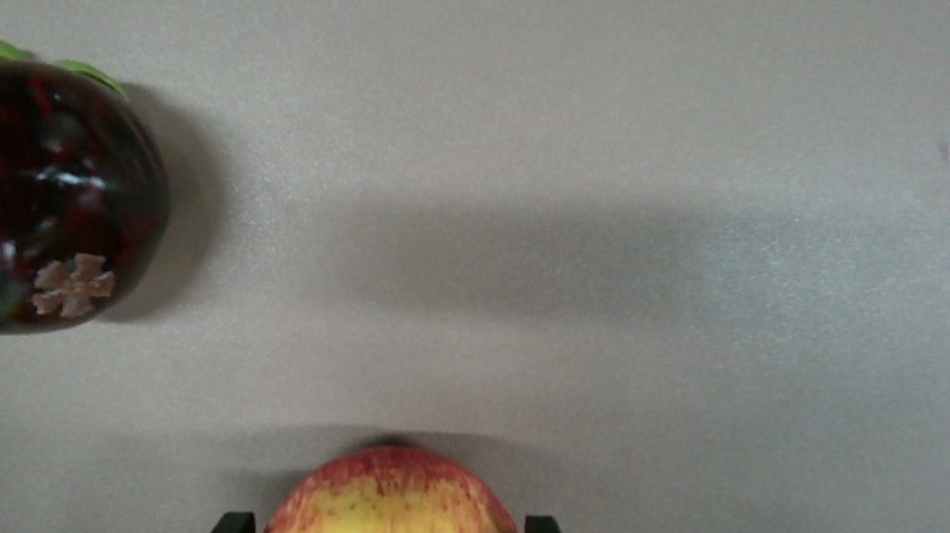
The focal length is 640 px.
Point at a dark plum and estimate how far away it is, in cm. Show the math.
Pixel: (33, 201)
Edge pixels: (32, 61), (32, 331)
Size in pixels = 331 - 61 = 270 px
Physical size ~ 5.6 cm
Depth = focal length * physical size / size in pixels = 640 * 5.6 / 270 = 13.3 cm
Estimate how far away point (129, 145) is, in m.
0.14
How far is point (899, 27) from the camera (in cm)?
17.0
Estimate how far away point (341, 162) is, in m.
0.17
